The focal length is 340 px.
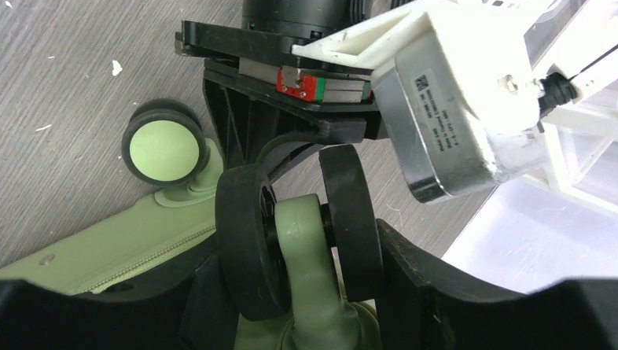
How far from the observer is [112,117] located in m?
0.257

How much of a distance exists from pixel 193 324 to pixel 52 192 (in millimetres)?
246

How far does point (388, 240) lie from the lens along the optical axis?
114mm

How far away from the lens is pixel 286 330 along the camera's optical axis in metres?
0.124

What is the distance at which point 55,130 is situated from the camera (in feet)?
0.799

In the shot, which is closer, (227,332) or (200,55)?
(227,332)

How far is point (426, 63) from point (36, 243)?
1.027 feet

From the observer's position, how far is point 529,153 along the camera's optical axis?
0.081 metres

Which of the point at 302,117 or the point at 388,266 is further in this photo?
the point at 302,117

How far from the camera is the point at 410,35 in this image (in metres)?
0.085

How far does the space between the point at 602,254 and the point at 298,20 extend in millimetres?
523

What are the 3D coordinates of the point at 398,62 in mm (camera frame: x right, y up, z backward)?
(23, 29, -89)

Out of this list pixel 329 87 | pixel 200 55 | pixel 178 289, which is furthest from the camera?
pixel 200 55

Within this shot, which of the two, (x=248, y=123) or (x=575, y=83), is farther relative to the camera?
(x=248, y=123)

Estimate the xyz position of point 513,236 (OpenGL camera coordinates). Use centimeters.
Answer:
(31.8, -9.6, -51.9)

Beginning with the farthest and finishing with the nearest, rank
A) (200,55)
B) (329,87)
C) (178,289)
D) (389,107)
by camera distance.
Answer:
(200,55) → (329,87) → (389,107) → (178,289)

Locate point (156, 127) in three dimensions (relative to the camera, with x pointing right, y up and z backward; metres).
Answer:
(-0.102, 0.032, -0.228)

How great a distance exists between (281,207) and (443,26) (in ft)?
0.230

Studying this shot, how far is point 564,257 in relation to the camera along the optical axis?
1.517 ft

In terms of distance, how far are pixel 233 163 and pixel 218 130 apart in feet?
0.070

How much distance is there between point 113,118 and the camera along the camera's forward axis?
258mm

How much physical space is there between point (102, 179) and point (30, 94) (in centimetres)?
7.4

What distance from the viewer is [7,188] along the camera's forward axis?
0.243 metres
